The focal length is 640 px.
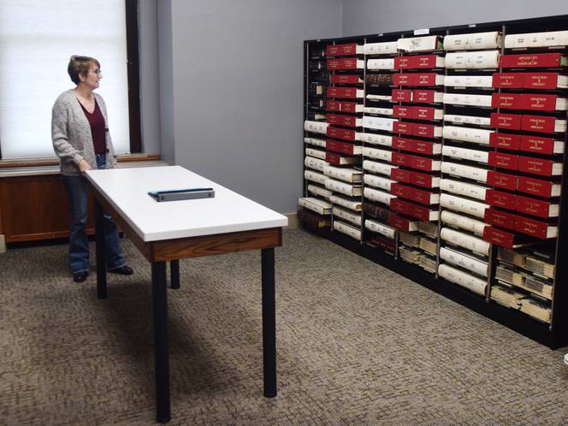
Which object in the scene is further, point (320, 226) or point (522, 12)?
point (320, 226)

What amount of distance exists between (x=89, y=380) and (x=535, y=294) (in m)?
2.13

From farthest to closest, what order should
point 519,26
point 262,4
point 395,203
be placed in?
point 262,4, point 395,203, point 519,26

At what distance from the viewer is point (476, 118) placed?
3.32 metres

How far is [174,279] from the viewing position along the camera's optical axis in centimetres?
385

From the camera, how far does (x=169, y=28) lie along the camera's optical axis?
472 centimetres

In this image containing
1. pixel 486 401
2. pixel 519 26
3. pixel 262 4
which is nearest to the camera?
pixel 486 401

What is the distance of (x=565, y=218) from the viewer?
2.91 m

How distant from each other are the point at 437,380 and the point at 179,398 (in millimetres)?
1072

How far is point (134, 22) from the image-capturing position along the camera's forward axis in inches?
198

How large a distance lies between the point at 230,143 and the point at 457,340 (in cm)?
260

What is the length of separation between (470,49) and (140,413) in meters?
2.39

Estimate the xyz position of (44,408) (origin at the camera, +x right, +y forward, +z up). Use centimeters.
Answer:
(-92, 247, -75)

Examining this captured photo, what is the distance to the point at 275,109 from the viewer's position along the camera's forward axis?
16.9 ft

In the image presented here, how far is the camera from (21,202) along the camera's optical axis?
4.61m

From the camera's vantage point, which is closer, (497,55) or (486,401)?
(486,401)

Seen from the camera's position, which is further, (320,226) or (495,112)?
(320,226)

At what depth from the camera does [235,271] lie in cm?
420

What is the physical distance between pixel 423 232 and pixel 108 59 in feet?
9.22

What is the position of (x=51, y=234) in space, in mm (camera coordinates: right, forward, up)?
(-1710, 4741, -161)

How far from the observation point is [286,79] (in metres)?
5.15

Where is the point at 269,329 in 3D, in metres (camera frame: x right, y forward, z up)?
(-0.06, 2.50, -0.46)

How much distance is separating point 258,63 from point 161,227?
3.05 meters
